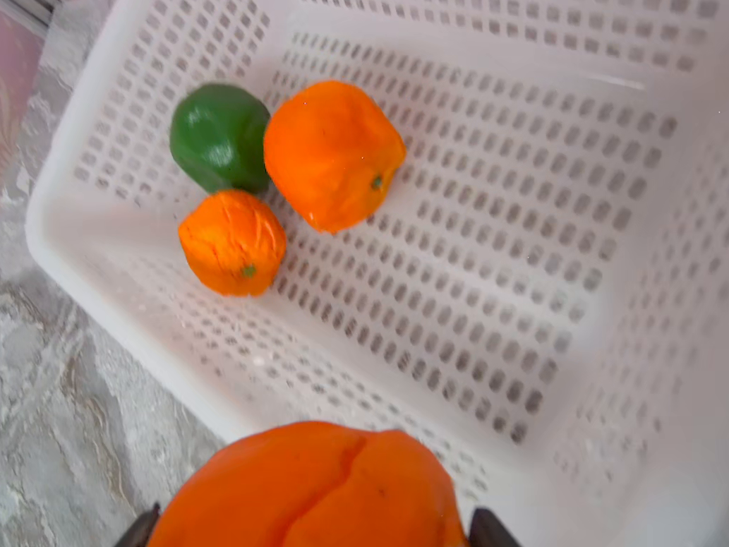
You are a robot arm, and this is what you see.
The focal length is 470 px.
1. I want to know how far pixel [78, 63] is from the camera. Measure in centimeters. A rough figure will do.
47
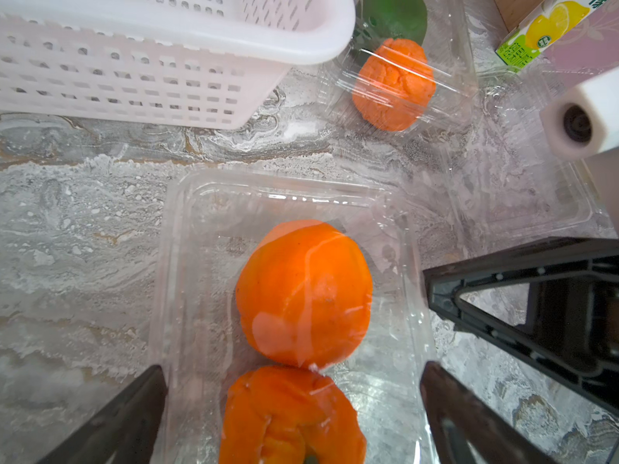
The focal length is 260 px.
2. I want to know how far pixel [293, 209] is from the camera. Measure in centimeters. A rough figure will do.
20
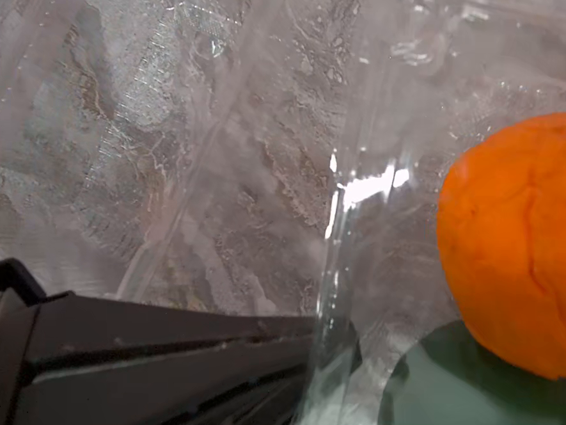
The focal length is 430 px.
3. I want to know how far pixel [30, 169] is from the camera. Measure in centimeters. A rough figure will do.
32
